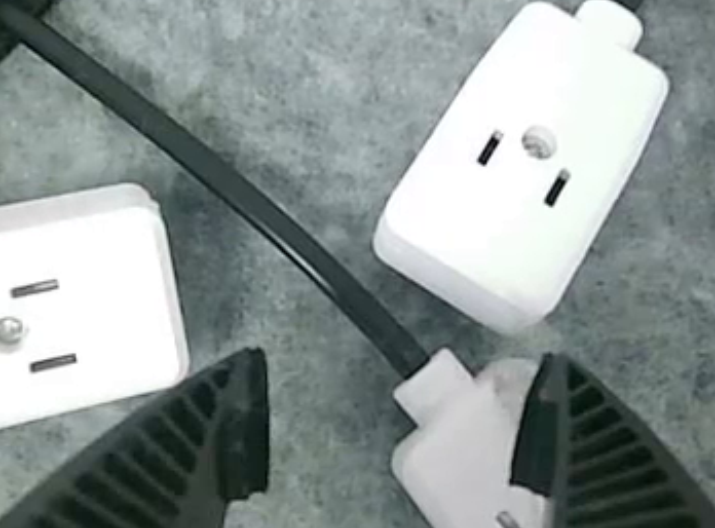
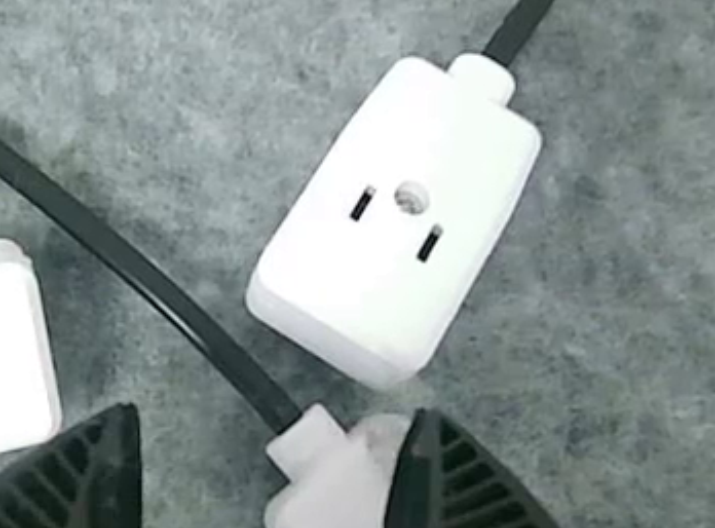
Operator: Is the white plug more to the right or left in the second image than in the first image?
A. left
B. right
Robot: A. left
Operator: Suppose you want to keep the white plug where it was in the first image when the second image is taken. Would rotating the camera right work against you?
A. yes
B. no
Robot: A. yes
